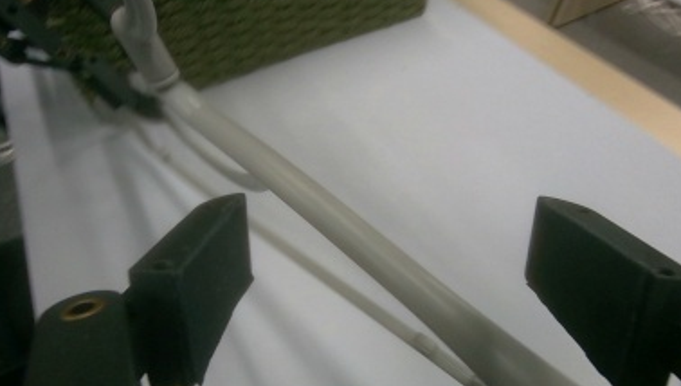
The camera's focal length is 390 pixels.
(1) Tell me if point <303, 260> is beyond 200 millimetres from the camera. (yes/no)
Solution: Yes.
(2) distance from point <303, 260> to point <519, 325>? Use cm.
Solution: 15 centimetres.
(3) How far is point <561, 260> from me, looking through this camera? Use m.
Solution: 0.09 metres.
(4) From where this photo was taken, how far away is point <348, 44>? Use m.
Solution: 0.43 metres.
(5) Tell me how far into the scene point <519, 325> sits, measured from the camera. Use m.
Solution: 0.25 metres.
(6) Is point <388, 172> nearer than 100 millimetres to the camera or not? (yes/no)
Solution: No.
